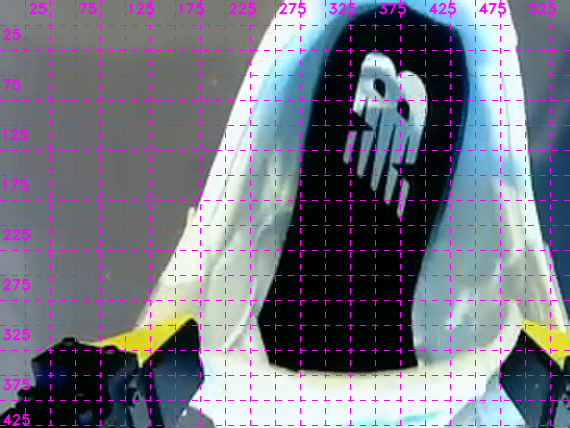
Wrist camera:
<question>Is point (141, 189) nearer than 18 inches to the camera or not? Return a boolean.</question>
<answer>true</answer>
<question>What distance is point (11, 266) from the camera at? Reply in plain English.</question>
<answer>The camera sees point (11, 266) at a depth of 9.1 inches.</answer>
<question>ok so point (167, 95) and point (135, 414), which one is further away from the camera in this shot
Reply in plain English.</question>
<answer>As for point (167, 95) and point (135, 414), the farther away is point (167, 95).</answer>
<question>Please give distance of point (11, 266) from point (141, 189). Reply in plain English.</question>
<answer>The 3D distance between point (11, 266) and point (141, 189) comes to 4.6 inches.</answer>
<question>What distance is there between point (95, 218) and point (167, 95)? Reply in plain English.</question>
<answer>Point (95, 218) and point (167, 95) are 3.1 inches apart.</answer>
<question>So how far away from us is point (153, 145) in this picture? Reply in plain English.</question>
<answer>Judging by eye, point (153, 145) is 8.1 inches from the camera.</answer>
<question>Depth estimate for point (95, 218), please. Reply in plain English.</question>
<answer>The depth at point (95, 218) is 8.5 inches.</answer>
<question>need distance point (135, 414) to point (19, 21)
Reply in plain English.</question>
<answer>Taking depth into account, point (135, 414) and point (19, 21) are 9.5 inches apart.</answer>
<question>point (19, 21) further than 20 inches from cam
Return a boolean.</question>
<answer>false</answer>
